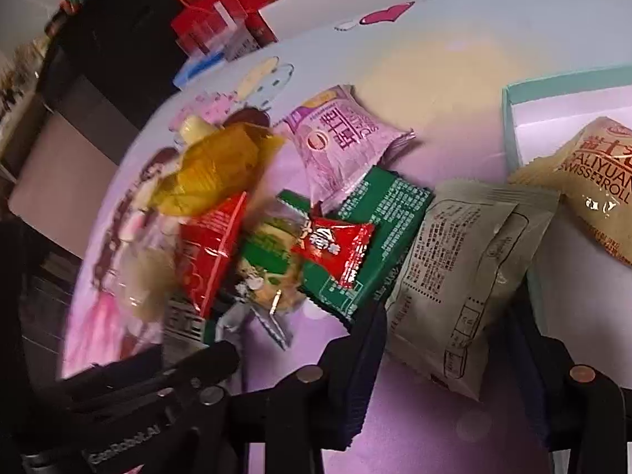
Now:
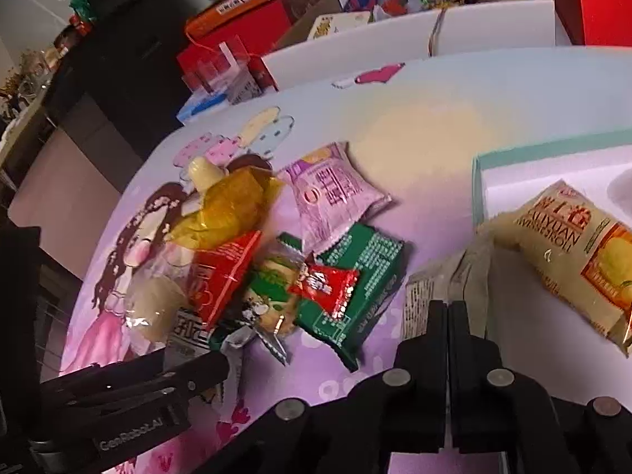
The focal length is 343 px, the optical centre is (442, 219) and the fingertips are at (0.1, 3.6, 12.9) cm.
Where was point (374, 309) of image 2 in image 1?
[394, 272]
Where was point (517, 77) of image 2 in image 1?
[540, 11]
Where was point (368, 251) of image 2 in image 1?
[387, 200]
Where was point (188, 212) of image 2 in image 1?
[166, 176]
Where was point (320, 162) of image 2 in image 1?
[324, 104]
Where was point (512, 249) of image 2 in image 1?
[557, 201]
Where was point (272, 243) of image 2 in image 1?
[269, 204]
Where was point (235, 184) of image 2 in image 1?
[222, 142]
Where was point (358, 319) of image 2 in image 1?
[372, 285]
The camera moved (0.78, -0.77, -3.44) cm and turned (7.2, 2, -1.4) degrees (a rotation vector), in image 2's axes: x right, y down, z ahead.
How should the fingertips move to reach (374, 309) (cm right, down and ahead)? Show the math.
Match in image 1: (394, 272)
Lens distortion: small
With the camera's turn undone = (394, 272) rotated by (-7.2, -2, 1.4) degrees = (378, 316)
Disparity in y = 316 - 309 = 7 px, too small to triangulate
Depth by eye ≈ 18.4 cm
Right of the camera ≈ -3.8 cm
Down from the camera ≈ 5.0 cm
Offset = (right, down, depth) - fingertips = (-3.8, 5.0, 18.4) - (0.1, 3.6, 12.9) = (-3.9, 1.4, 5.5) cm
Is that point where the fingertips would close? no
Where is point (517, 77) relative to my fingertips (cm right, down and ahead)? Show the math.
Match in image 1: (540, 11)
Lens distortion: too large to triangulate
Depth by eye ≈ 30.3 cm
Right of the camera ≈ 7.2 cm
Down from the camera ≈ -13.6 cm
Offset = (right, down, depth) - fingertips = (7.2, -13.6, 30.3) - (0.1, 3.6, 12.9) = (7.1, -17.2, 17.4) cm
Is that point where the fingertips would close? no
